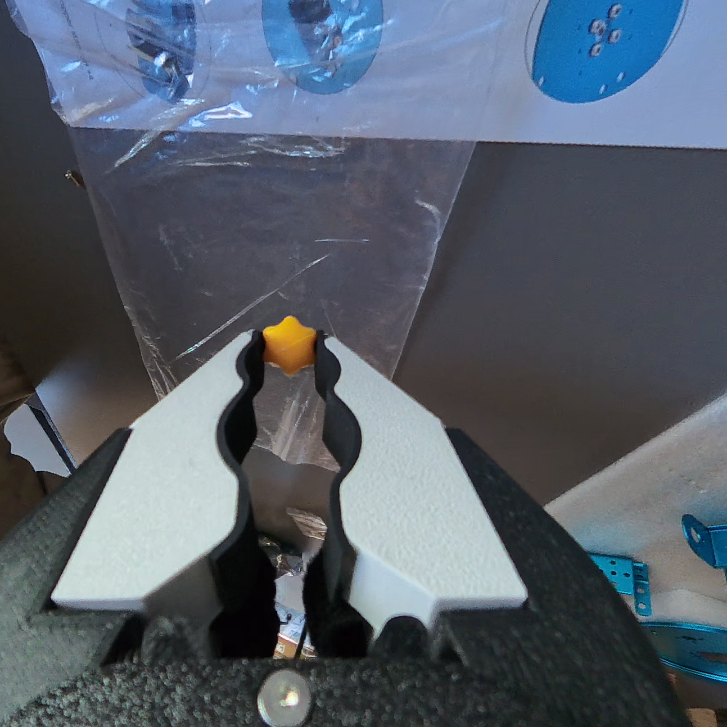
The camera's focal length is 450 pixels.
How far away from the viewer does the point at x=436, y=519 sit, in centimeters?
Approx. 7.7 cm.
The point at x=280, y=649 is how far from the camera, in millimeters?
Approx. 638 mm.
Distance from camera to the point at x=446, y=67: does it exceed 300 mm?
No.
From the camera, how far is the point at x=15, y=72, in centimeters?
Approx. 18.1 cm.
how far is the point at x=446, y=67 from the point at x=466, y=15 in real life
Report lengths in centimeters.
Approx. 1.3 cm.
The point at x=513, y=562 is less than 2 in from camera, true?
No.
